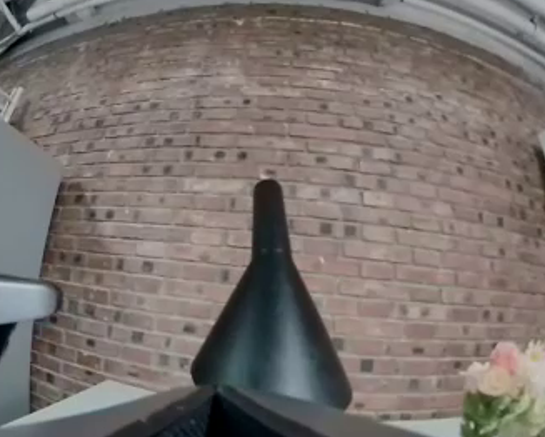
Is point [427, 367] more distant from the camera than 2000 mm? no
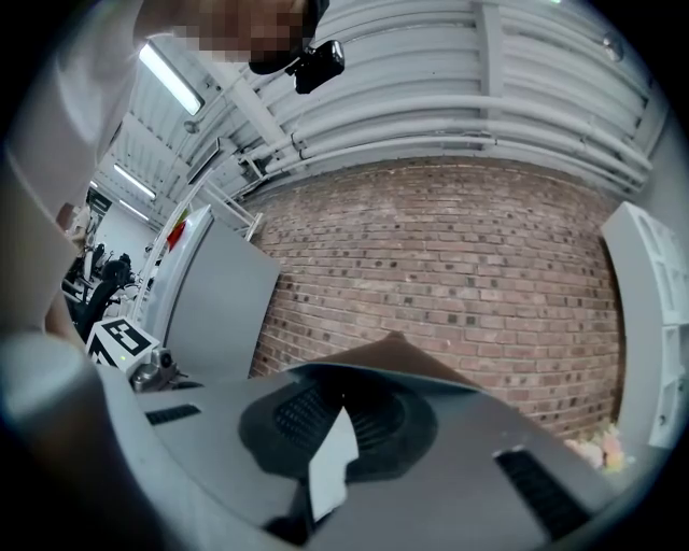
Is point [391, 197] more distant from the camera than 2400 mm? no
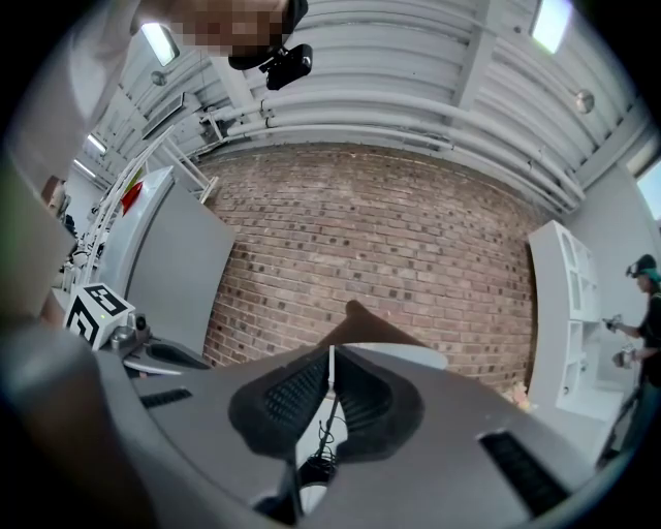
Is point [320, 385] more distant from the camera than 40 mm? yes
